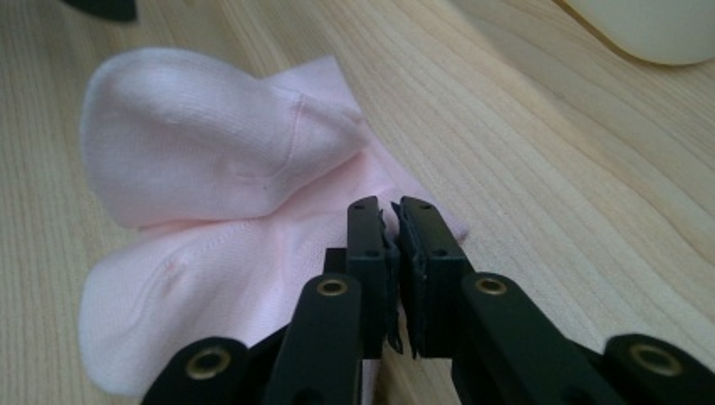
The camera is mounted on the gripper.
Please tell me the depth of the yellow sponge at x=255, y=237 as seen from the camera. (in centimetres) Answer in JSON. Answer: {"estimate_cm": null}
depth from camera for the spot at pixel x=569, y=252
(in centimetres) Answer in JSON. Answer: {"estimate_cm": 11.5}
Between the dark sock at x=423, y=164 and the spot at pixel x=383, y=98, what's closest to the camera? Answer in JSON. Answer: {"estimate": null}
What depth would a depth sensor at the camera report for the spot at pixel x=370, y=210? (in centimetres) Answer in JSON. Answer: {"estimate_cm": 8.9}
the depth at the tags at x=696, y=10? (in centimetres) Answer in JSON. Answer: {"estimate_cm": null}
